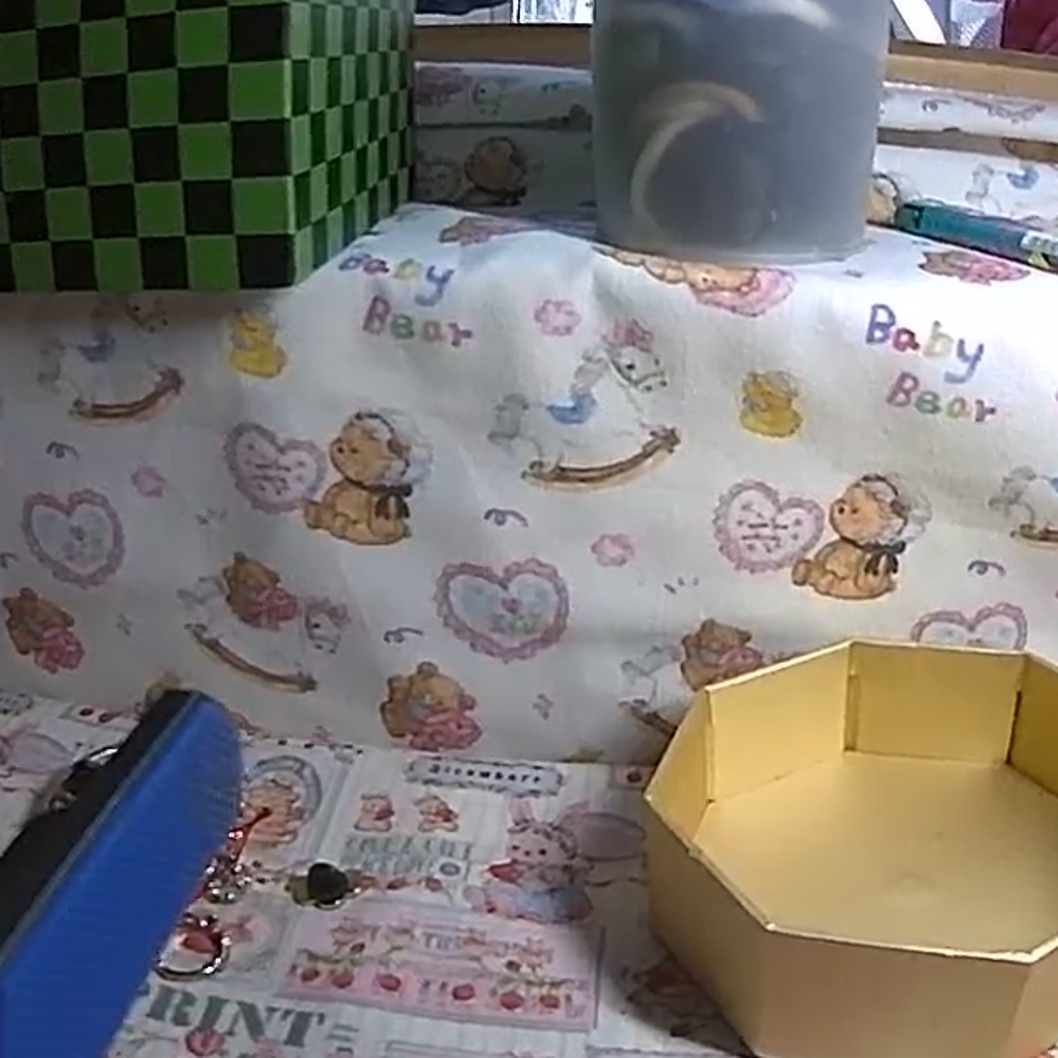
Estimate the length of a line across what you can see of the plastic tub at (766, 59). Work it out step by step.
True span ~ 7.7 cm
Edges: (591, 55), (882, 63)
Span in pixels = sqrt((882 - 591)**2 + (63 - 55)**2) = 291 px
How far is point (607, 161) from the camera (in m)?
0.27
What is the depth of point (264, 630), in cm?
27.4
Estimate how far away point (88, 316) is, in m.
0.24
